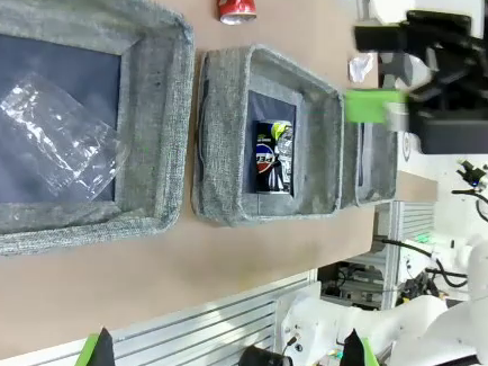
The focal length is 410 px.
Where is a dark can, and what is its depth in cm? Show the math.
Pixel: (276, 135)
Opposite edges: (274, 121), (274, 193)
Apparent span = 193 − 121 = 72 px
Physical span ≈ 10.6 cm
Distance = focal length × physical span / apparent span = 410 × 10.6 / 72 = 60.4 cm
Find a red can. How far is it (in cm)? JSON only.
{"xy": [236, 1], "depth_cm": 48.4}
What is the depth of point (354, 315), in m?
0.953
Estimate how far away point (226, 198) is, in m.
0.489
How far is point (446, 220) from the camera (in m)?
2.617
